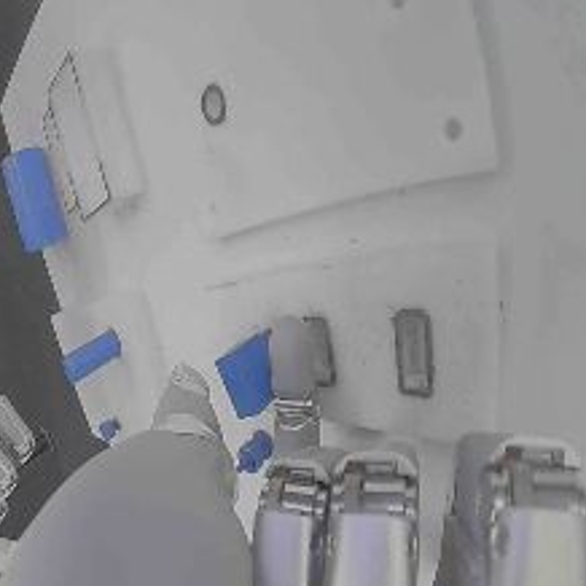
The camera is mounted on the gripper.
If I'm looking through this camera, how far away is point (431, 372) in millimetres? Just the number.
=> 113
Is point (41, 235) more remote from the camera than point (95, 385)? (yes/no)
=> no
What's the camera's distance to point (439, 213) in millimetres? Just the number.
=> 108
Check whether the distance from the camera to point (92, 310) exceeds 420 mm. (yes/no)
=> no
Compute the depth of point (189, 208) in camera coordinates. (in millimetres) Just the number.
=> 165
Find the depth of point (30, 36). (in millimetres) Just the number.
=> 210
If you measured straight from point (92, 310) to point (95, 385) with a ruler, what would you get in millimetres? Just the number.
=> 82
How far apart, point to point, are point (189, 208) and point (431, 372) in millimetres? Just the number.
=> 116
